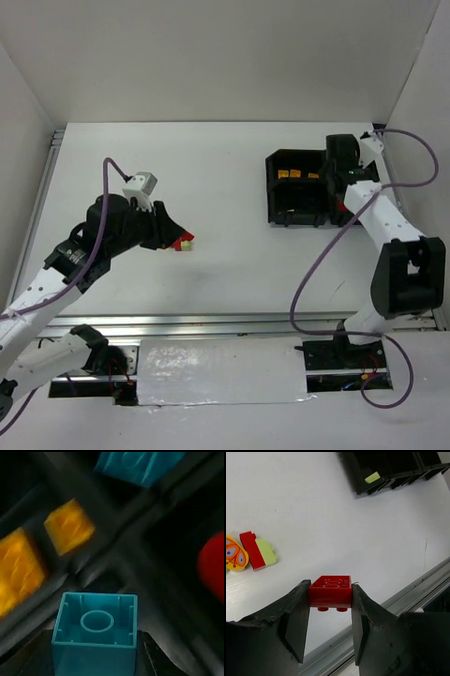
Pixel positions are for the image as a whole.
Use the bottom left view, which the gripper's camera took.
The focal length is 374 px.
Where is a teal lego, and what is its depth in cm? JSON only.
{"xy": [98, 633], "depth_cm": 13.7}
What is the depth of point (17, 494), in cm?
31.5
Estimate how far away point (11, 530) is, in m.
0.331
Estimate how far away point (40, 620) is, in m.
0.240
